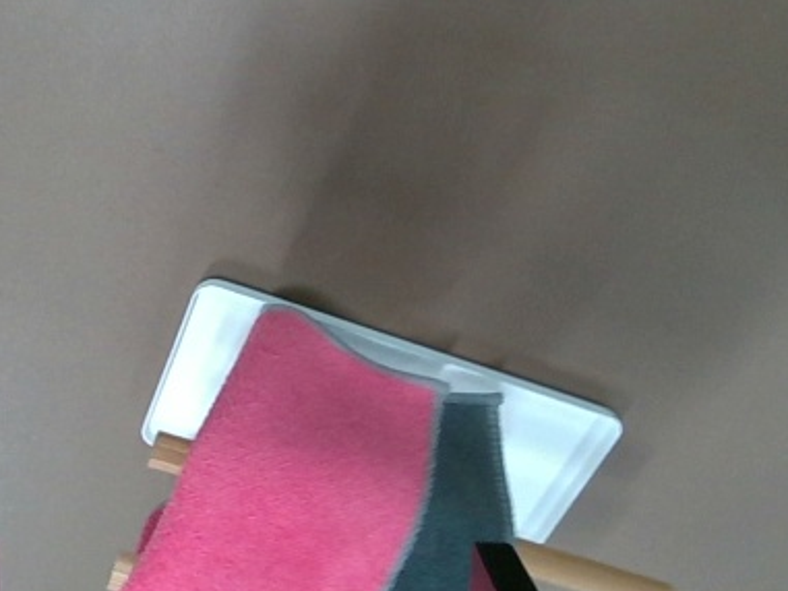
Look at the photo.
> how far do I still have to push forward to be even with the cloth at (302, 525)
145 mm
> how much do we shift the wrist sideways to center the fingers on the cloth at (302, 525)
16 mm to the right
